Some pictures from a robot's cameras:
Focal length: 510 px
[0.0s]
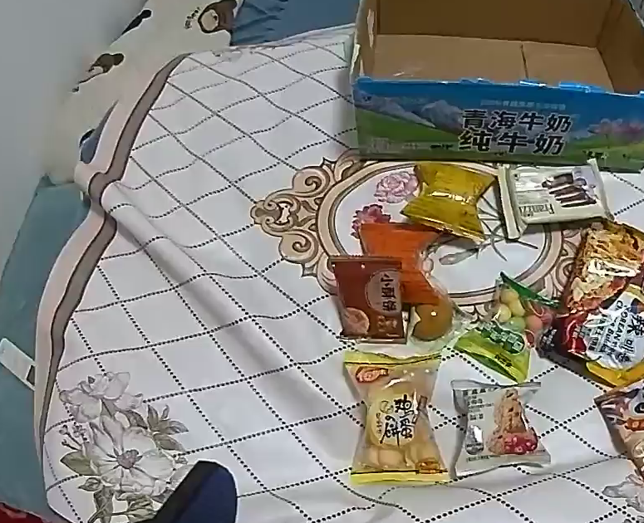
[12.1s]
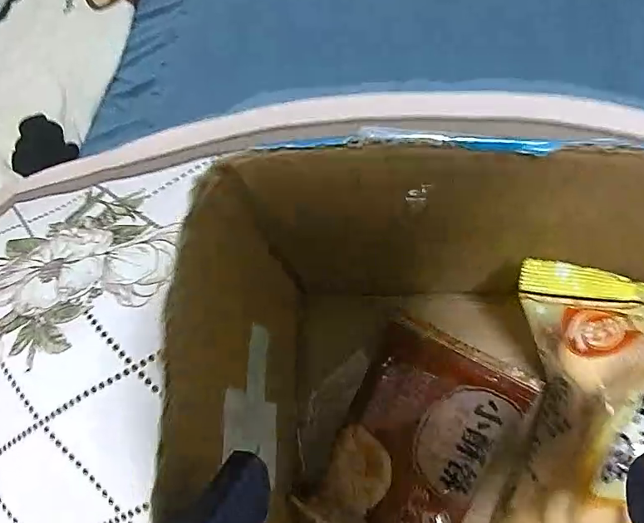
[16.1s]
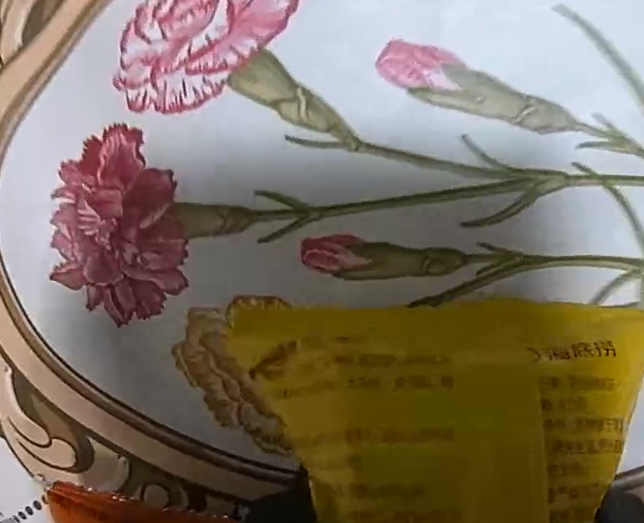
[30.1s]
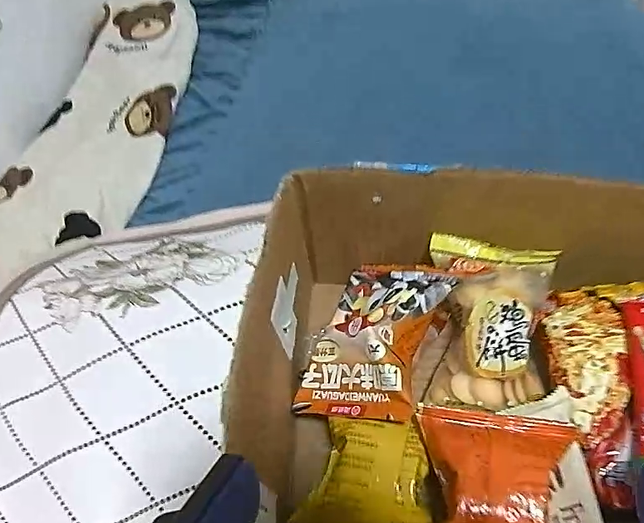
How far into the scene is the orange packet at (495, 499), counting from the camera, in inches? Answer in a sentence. The photo places the orange packet at (495, 499) at a depth of 8.1 inches.
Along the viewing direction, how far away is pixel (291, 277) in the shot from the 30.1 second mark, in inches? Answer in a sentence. The camera depth at pixel (291, 277) in the shot from the 30.1 second mark is 12.0 inches.
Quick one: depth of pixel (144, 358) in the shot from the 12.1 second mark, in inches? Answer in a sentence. The distance between the lens and pixel (144, 358) in the shot from the 12.1 second mark is 8.3 inches.
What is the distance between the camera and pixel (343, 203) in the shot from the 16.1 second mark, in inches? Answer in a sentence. Pixel (343, 203) in the shot from the 16.1 second mark lies at roughly 3.6 inches from the camera.
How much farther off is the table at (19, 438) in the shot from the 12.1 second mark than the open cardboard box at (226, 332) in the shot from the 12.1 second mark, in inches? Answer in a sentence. Along the viewing axis, the table at (19, 438) in the shot from the 12.1 second mark lies beyond the open cardboard box at (226, 332) in the shot from the 12.1 second mark by 3.0 inches.
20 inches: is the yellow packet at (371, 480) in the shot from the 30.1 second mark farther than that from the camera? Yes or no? No.
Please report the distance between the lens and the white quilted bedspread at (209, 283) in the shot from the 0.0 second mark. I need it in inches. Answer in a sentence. Relative to the camera, the white quilted bedspread at (209, 283) in the shot from the 0.0 second mark sits at a depth of 18.8 inches.
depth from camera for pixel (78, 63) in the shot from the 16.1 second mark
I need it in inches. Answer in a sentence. Along the camera's viewing axis, pixel (78, 63) in the shot from the 16.1 second mark is 4.0 inches out.
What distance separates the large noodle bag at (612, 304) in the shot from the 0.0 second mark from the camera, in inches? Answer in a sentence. The estimated depth of the large noodle bag at (612, 304) in the shot from the 0.0 second mark from the camera is 16.6 inches.
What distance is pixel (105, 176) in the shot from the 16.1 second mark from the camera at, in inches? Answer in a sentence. Seen from the camera, pixel (105, 176) in the shot from the 16.1 second mark lies at a depth of 4.0 inches.
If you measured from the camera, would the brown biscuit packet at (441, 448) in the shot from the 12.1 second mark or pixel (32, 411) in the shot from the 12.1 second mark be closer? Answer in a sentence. Of the brown biscuit packet at (441, 448) in the shot from the 12.1 second mark and pixel (32, 411) in the shot from the 12.1 second mark, the one in front from the camera's view is the brown biscuit packet at (441, 448) in the shot from the 12.1 second mark.
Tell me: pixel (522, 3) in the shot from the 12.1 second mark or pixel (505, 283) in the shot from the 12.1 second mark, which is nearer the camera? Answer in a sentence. Of pixel (522, 3) in the shot from the 12.1 second mark and pixel (505, 283) in the shot from the 12.1 second mark, the one in front from the camera's view is pixel (505, 283) in the shot from the 12.1 second mark.
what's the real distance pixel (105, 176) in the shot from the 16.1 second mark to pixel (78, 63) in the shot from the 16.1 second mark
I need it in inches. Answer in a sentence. Measured point to point, pixel (105, 176) in the shot from the 16.1 second mark and pixel (78, 63) in the shot from the 16.1 second mark are 1.2 inches apart.
